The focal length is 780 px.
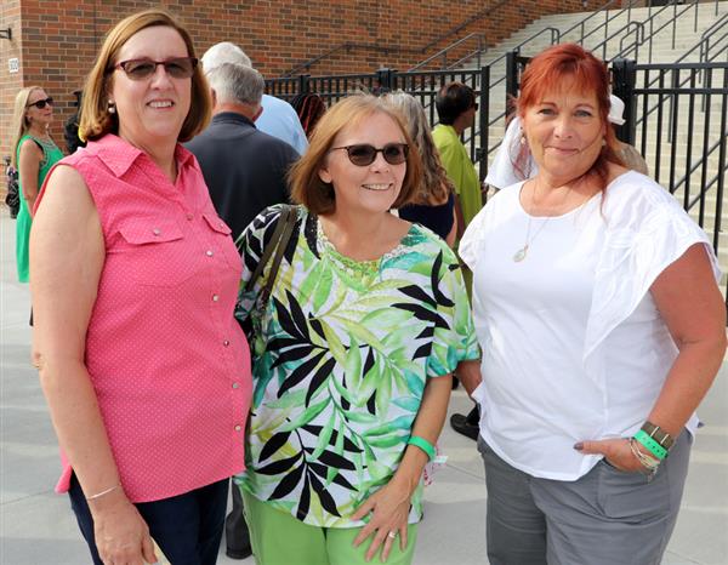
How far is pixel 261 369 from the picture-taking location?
2.00 metres

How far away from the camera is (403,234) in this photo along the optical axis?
1.97m

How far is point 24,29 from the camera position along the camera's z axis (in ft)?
35.9

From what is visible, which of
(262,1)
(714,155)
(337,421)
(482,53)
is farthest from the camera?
(482,53)

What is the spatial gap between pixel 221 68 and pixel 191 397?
224 cm

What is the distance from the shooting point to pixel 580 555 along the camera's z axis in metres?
1.86

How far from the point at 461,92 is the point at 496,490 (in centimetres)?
348

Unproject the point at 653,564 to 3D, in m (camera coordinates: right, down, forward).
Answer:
(0.70, 0.68, 1.88)

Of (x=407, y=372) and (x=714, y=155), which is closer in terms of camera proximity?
(x=407, y=372)

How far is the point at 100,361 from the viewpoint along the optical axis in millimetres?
1635

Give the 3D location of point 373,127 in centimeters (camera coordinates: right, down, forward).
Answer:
(2, -38, 191)

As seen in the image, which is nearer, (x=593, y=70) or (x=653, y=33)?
(x=593, y=70)

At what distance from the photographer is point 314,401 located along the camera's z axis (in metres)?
1.89

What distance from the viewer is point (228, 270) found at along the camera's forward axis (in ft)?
5.91

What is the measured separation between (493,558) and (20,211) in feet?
14.9

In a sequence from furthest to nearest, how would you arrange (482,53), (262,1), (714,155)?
(482,53) > (262,1) > (714,155)

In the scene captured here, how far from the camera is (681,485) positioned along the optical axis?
6.26 ft

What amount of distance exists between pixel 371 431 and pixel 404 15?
1442 cm

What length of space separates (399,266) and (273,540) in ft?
2.52

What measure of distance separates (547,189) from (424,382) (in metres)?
0.58

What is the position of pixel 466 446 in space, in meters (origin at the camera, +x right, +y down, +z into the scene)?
(0.56, 0.90, 4.23)

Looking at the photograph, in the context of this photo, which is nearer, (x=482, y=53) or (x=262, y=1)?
(x=262, y=1)

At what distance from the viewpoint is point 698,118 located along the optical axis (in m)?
10.4
